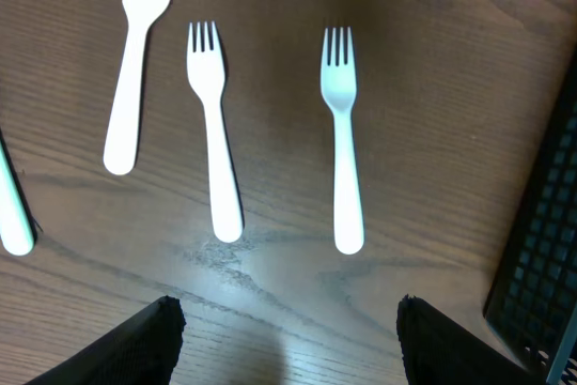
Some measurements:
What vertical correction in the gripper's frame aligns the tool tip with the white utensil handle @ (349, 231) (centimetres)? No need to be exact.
7 cm down.
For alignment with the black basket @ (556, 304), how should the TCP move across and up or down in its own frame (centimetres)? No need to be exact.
16 cm right, 8 cm down.
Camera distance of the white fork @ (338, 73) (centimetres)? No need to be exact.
About 25 cm.
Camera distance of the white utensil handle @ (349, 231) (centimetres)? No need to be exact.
About 26 cm.
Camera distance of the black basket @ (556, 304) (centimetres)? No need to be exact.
About 21 cm.
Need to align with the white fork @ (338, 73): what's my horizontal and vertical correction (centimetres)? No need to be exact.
4 cm right, 4 cm up.
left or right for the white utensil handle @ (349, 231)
Right.
